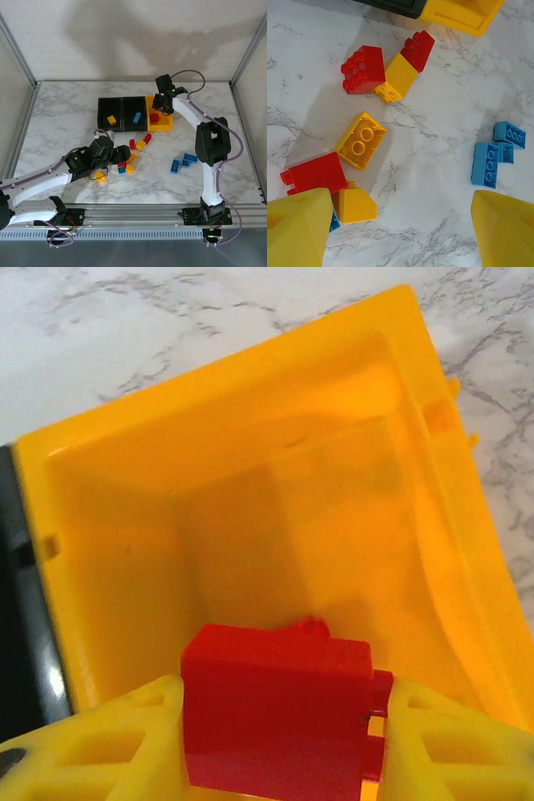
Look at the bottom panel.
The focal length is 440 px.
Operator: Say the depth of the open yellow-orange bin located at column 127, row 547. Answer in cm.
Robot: 15 cm
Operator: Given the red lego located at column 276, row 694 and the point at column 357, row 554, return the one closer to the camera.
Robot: the red lego located at column 276, row 694
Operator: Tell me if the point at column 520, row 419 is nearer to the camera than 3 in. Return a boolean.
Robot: false
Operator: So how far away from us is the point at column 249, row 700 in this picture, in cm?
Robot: 8 cm
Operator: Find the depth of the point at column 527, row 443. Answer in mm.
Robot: 167 mm
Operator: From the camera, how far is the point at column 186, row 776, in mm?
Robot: 73 mm
